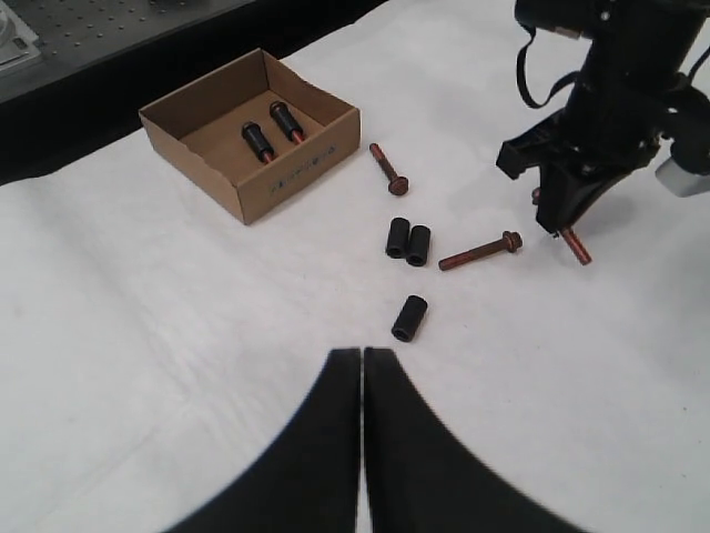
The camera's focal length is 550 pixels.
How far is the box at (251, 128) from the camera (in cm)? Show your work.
Real span ≈ 16.1 cm
Edge pixels: (184, 174), (315, 86)
Apparent span = √((315 - 184)² + (174 - 86)²) = 158 px
Depth = focal length · real span / apparent span = 550 · 16.1 / 158 = 56.0 cm
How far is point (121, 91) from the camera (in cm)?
61.1
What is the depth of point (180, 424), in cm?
39.5
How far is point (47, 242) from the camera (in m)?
0.494
